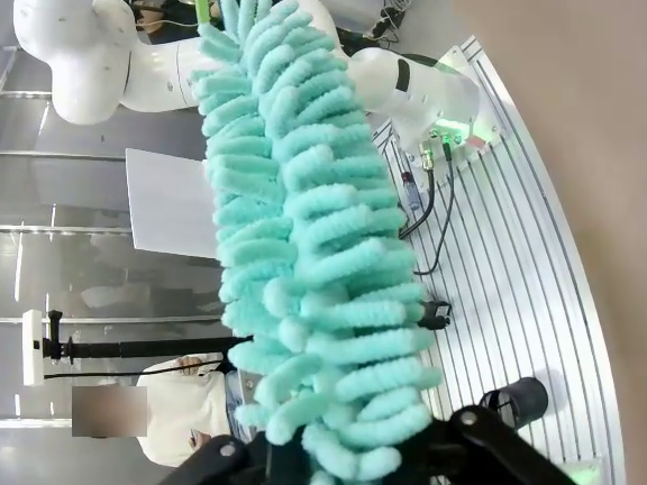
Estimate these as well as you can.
what is distance between the surface at column 521, row 386 and the surface at column 409, row 419 58.8 cm
Would you say the surface at column 531, row 472 or the surface at column 583, row 332 is farther from the camera? The surface at column 583, row 332
Say the depth of the surface at column 521, row 386. 57.0 cm
What's the distance from my viewpoint to the surface at column 591, row 255? 40.1 cm
As seen in the photo, which lies farther from the camera: the surface at column 525, row 156 or the surface at column 409, row 419? The surface at column 525, row 156
Depth of the surface at column 489, row 399 from the viewer? 57.2 cm
